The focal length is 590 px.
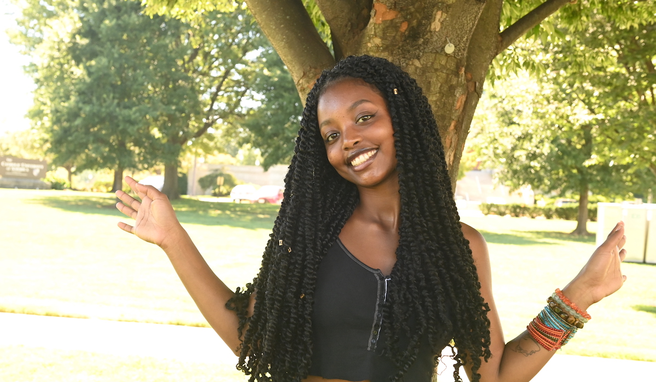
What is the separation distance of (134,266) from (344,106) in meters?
11.1

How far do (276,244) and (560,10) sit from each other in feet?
14.6

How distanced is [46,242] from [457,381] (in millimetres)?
14915

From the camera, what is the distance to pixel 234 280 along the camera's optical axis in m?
11.0

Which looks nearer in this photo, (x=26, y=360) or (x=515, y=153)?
(x=26, y=360)

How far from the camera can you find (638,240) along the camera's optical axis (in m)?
16.7

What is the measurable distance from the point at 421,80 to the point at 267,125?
78.7 ft

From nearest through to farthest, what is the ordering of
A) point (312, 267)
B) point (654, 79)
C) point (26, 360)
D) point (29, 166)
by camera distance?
1. point (312, 267)
2. point (26, 360)
3. point (654, 79)
4. point (29, 166)

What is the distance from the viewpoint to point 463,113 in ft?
10.6

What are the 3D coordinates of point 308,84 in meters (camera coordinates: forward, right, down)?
(3.35, -0.11, -0.60)

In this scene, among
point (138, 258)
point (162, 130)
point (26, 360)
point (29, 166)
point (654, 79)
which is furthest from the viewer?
point (29, 166)

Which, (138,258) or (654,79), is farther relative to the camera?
(138,258)

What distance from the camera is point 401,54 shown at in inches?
120

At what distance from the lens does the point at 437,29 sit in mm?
3059

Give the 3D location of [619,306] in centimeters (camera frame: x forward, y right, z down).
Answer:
(1010, 498, 198)

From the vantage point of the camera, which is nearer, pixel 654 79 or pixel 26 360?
pixel 26 360

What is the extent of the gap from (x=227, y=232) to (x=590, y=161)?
37.1ft

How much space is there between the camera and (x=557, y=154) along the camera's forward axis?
22594mm

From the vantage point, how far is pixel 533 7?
5.31 m

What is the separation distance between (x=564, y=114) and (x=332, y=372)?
16358 mm

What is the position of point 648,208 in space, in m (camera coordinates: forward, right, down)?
(16.23, 8.80, 0.47)

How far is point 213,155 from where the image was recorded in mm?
39688

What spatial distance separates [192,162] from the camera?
45.8m
